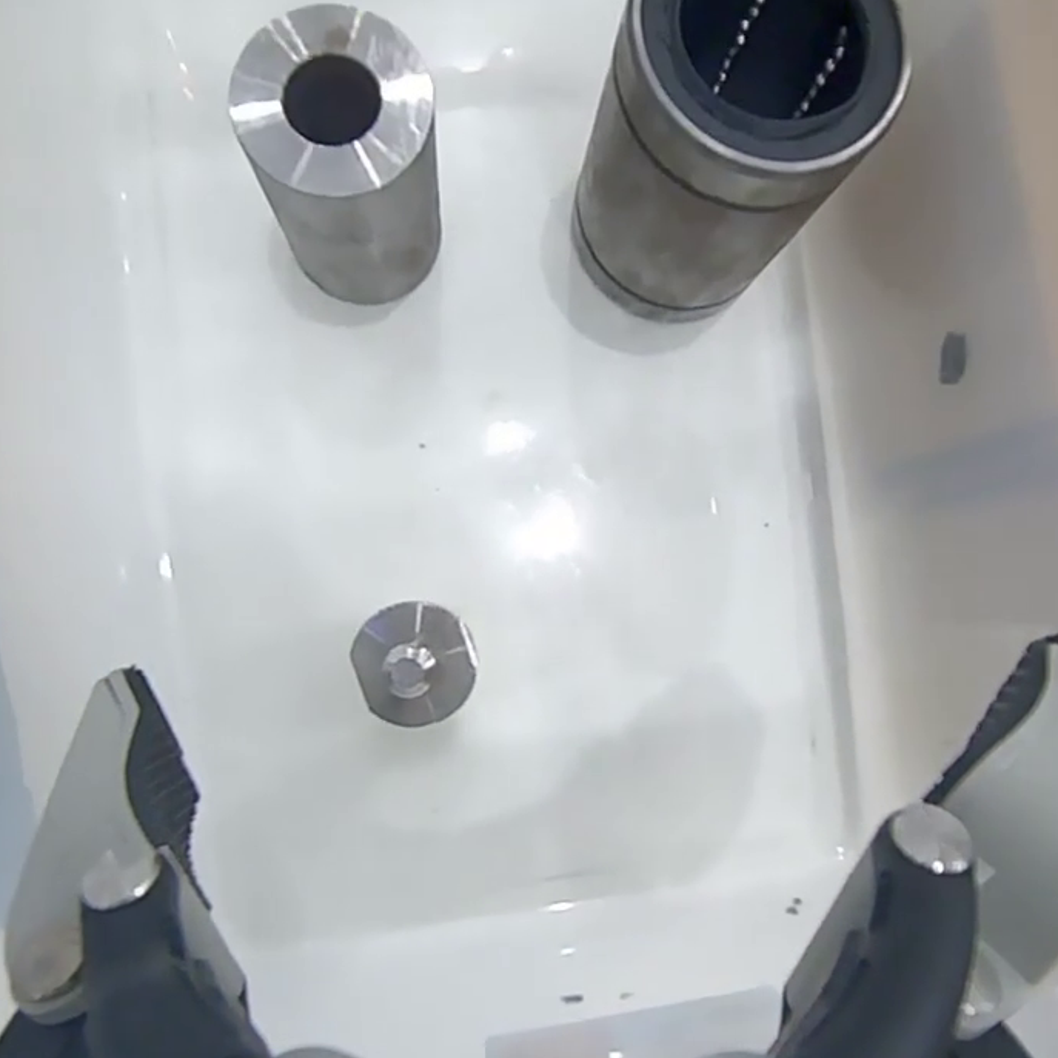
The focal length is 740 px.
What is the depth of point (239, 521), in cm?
18.3
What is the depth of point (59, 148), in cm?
17.3
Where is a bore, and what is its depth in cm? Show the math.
Location: (331, 100)
Edges: (282, 100), (381, 100)
Apparent span = 381 − 282 = 99 px
Physical span ≈ 1.8 cm
Distance = focal length × physical span / apparent span = 740 × 1.8 / 99 = 13.5 cm
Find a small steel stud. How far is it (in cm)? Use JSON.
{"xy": [416, 662], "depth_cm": 13.8}
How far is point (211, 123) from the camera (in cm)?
17.8
